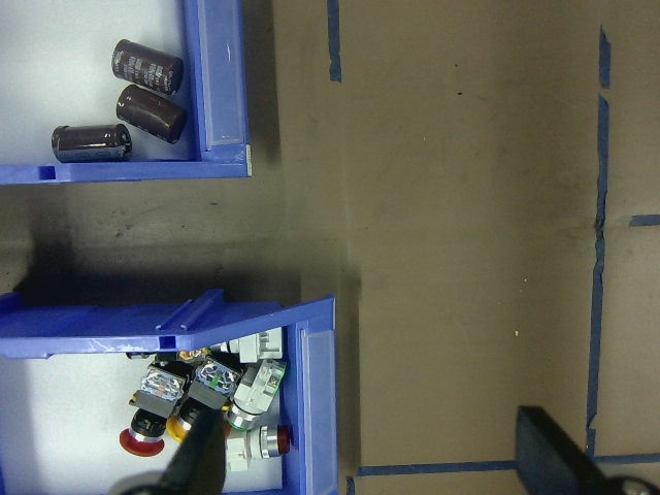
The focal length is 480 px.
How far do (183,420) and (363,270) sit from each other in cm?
20.1

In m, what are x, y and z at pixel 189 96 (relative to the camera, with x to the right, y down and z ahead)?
(-0.120, -0.125, 0.396)

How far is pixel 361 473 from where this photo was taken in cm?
46.9

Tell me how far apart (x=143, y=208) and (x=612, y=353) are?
17.98 inches

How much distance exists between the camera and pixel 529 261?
17.26 inches

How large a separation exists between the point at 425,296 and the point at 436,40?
225mm

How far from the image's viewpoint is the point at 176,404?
39.8 centimetres

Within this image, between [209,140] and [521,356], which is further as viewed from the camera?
[521,356]

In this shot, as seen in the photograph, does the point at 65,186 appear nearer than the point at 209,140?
No

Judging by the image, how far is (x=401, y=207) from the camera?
0.43 meters

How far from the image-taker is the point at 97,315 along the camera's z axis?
38.8cm

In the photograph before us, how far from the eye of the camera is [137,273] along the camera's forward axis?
433 mm

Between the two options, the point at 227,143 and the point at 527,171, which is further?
the point at 527,171

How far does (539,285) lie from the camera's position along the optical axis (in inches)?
17.41

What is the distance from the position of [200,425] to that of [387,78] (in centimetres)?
34.9

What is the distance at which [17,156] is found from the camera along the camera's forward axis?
1.302ft

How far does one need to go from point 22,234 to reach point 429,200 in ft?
1.20

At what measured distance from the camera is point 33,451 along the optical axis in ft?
1.42

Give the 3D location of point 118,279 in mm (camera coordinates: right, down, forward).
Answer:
(-197, 30, 434)

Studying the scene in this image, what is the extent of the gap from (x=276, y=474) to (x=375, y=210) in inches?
10.32

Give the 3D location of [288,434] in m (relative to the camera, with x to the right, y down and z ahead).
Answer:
(-0.039, 0.161, 0.408)
